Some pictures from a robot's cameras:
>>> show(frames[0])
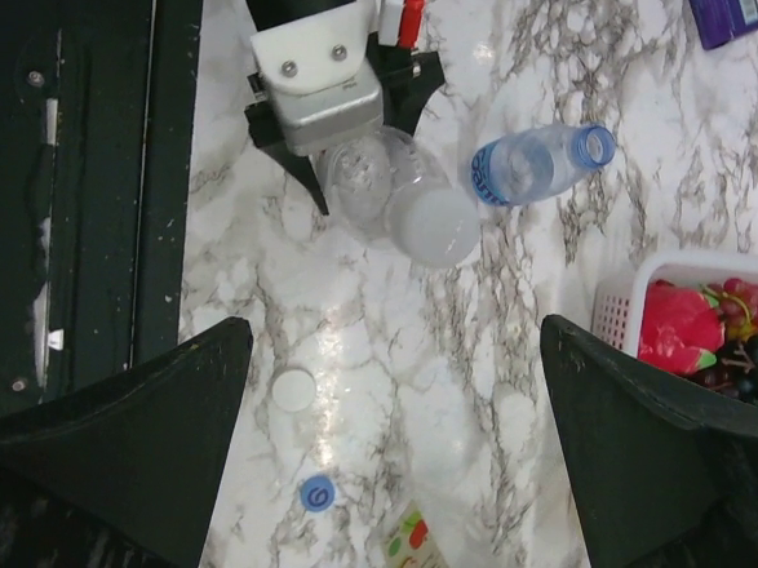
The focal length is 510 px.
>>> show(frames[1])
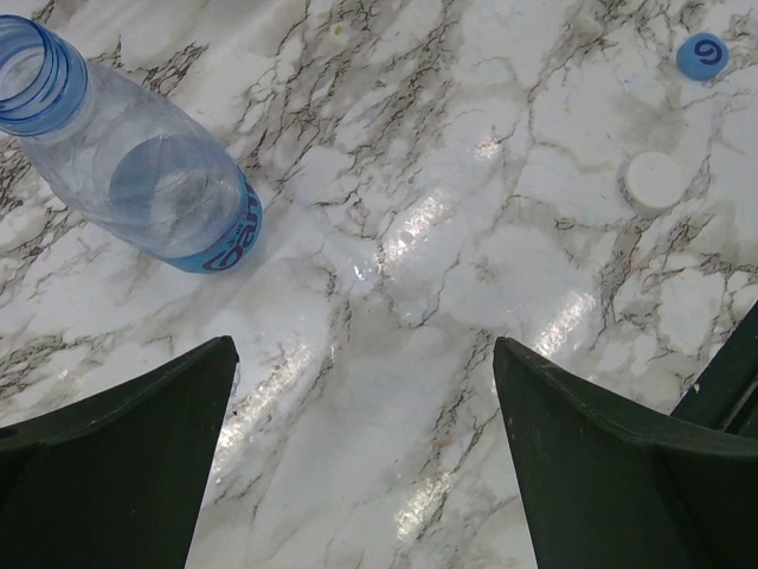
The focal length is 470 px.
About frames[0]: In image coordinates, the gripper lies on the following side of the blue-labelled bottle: left.
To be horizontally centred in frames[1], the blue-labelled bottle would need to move right.
